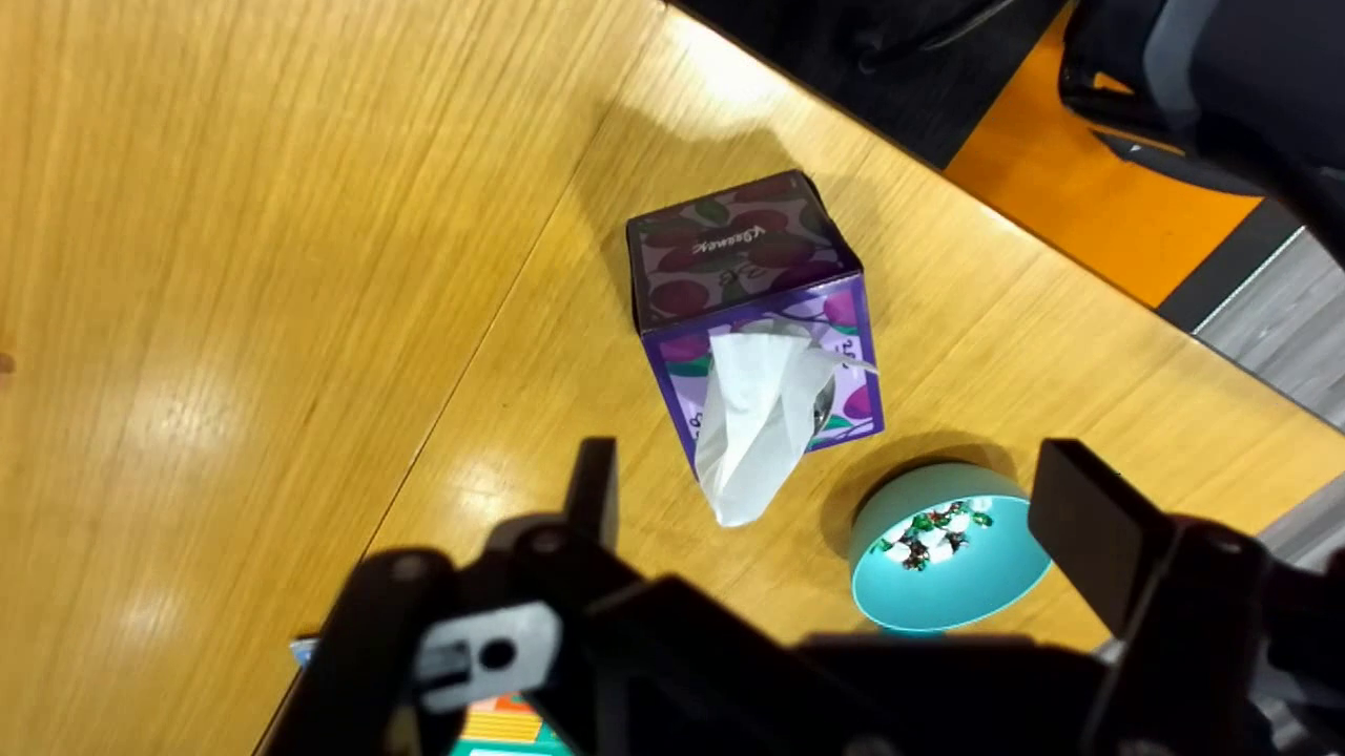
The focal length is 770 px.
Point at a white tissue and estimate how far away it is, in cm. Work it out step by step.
Pixel: (772, 369)
Endpoints: (696, 475), (809, 333)
Apparent span = sqrt((809 - 696)^2 + (475 - 333)^2) = 181 px
Actual span ≈ 8.7 cm
Depth = focal length * actual span / apparent span = 770 * 8.7 / 181 = 37.0 cm
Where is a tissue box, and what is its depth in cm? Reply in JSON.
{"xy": [744, 258], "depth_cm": 40.9}
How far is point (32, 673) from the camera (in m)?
0.675
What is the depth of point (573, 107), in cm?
43.7
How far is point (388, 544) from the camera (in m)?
0.632
